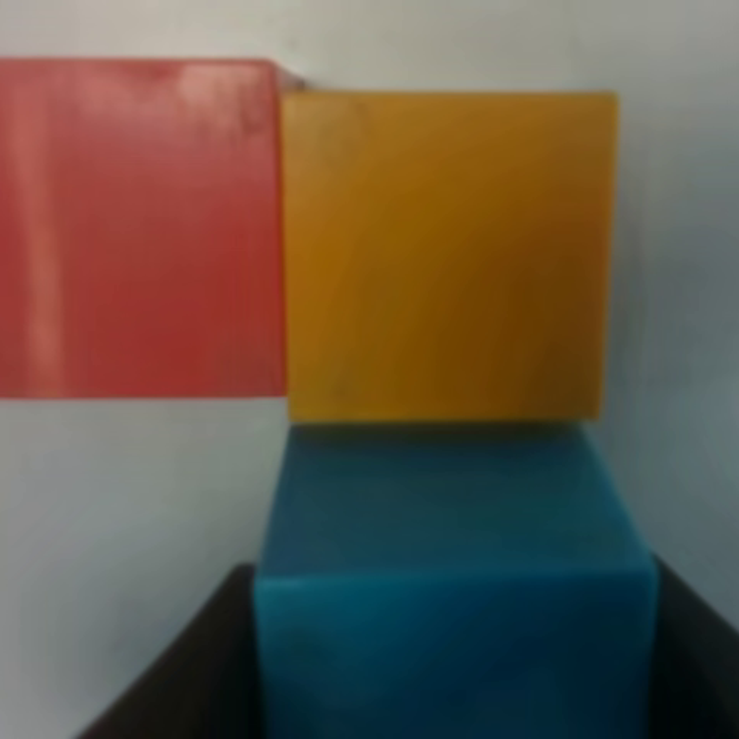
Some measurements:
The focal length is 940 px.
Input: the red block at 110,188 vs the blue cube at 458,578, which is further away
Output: The red block is the farther one.
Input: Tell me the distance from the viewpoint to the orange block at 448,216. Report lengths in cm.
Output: 12.1 cm.
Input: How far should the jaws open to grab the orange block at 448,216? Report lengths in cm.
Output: 4.2 cm
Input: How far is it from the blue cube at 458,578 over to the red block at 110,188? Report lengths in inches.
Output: Estimated: 2.6 in.
